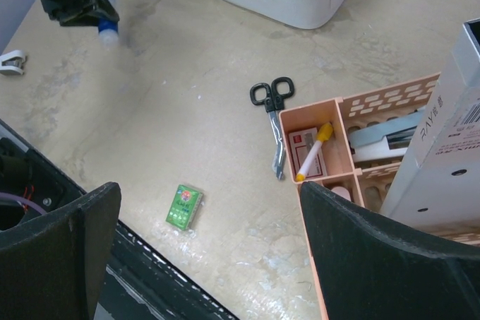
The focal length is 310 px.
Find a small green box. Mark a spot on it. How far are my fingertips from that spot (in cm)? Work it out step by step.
Where the fingertips would meet: pixel (210, 187), depth ≈ 15.0 cm
Small green box: pixel (188, 198), depth ≈ 43.7 cm
Ahead = object depth − fingertip depth = 43.7 − 15.0 = 28.7 cm
Right of the fingertips ≈ -3.4 cm
Down from the fingertips ≈ 4.5 cm
Total distance = √(ahead² + right² + down²) = √(28.7² + (-3.4)² + 4.5²) = 29.2 cm
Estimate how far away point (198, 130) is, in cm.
47.4
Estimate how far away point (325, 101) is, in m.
0.333
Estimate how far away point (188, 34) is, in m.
0.517
